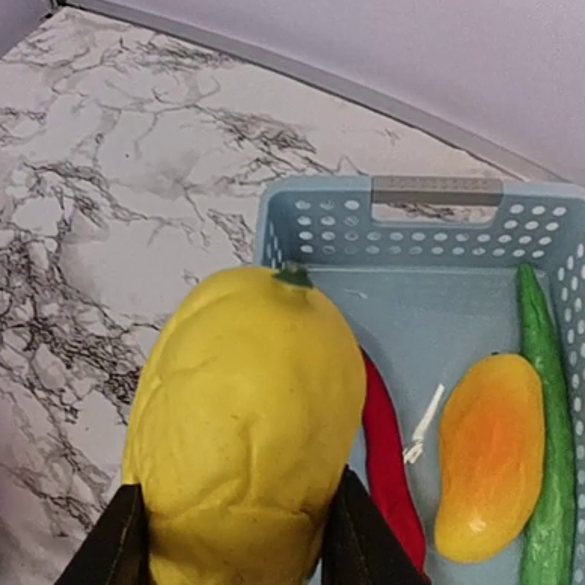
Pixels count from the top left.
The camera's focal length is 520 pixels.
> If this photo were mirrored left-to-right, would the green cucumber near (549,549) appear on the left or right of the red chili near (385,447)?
left
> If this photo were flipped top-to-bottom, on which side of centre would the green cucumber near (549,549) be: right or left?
right
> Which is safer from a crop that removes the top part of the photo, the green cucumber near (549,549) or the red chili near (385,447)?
the green cucumber
